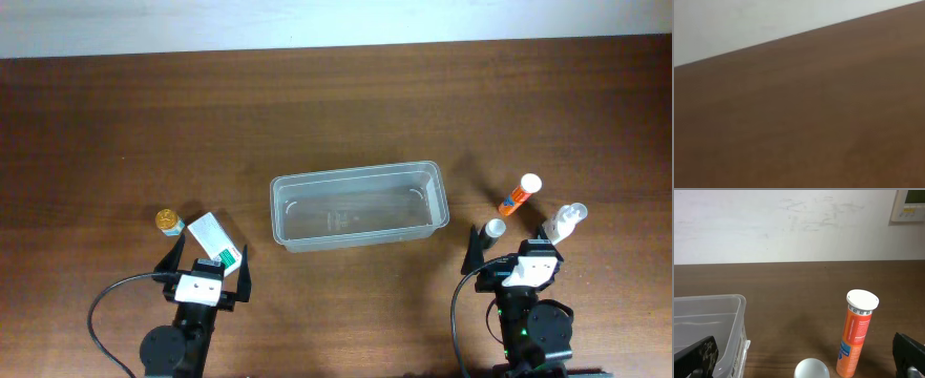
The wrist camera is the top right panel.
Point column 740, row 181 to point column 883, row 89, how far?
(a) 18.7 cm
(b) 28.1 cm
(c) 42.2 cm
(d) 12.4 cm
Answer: (a) 18.7 cm
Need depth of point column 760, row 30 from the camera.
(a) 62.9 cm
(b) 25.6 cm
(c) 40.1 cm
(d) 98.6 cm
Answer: (a) 62.9 cm
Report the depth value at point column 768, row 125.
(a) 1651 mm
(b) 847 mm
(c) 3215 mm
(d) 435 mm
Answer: (d) 435 mm
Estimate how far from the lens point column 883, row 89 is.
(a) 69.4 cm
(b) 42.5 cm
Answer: (b) 42.5 cm
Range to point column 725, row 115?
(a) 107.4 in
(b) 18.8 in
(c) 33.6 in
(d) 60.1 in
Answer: (b) 18.8 in
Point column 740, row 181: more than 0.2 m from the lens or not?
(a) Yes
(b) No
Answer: (a) Yes
